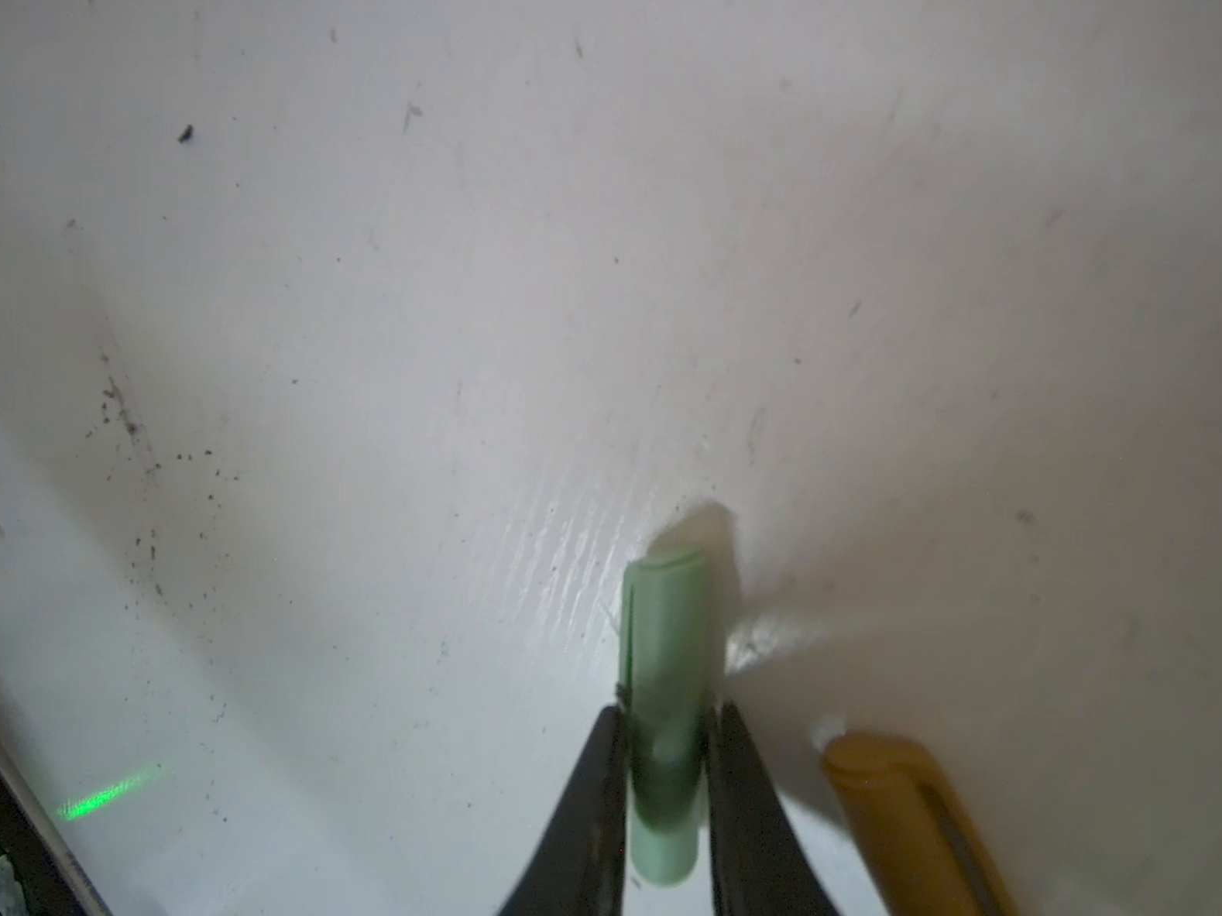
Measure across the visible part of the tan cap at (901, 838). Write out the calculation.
Real span ≈ 1.7 cm
Edge pixels: (863, 858), (963, 807)
Apparent span = sqrt((963 - 863)^2 + (858 - 807)^2) = 112 px
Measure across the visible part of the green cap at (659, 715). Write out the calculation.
Real span ≈ 1.3 cm
Edge pixels: (628, 714), (702, 717)
Apparent span = sqrt((702 - 628)^2 + (717 - 714)^2) = 74 px
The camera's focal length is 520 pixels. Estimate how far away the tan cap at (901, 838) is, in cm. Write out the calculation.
Depth = focal length * real span / apparent span = 520 * 1.7 / 112 = 7.9 cm
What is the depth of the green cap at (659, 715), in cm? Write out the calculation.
Depth = focal length * real span / apparent span = 520 * 1.3 / 74 = 9.1 cm
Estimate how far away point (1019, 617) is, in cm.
7.4
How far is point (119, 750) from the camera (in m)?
0.23
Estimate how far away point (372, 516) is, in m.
0.13
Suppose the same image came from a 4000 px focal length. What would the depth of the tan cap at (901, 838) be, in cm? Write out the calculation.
Depth = focal length * real span / apparent span = 4000 * 1.7 / 112 = 60.7 cm
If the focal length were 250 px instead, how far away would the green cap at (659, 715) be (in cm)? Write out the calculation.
Depth = focal length * real span / apparent span = 250 * 1.3 / 74 = 4.4 cm
